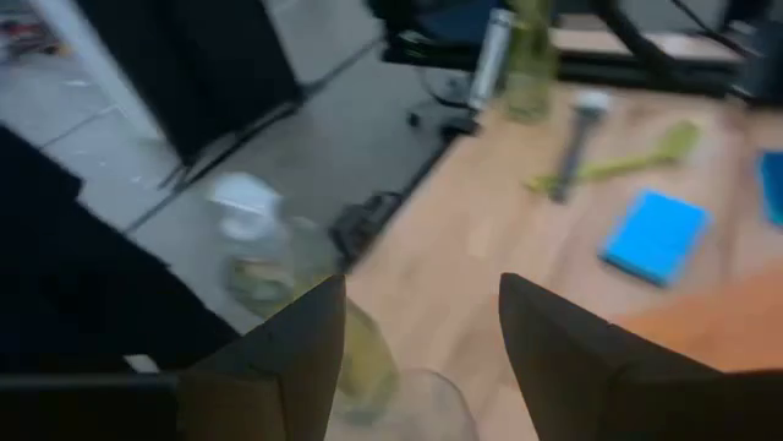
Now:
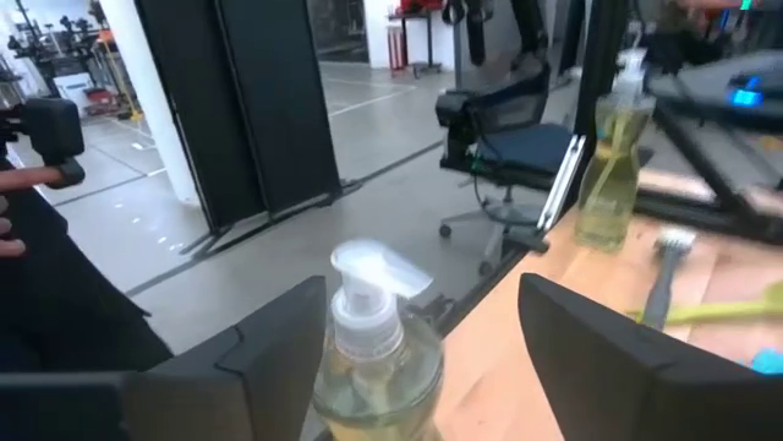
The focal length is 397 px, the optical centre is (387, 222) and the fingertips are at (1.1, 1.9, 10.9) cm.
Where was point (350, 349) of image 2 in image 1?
[249, 256]
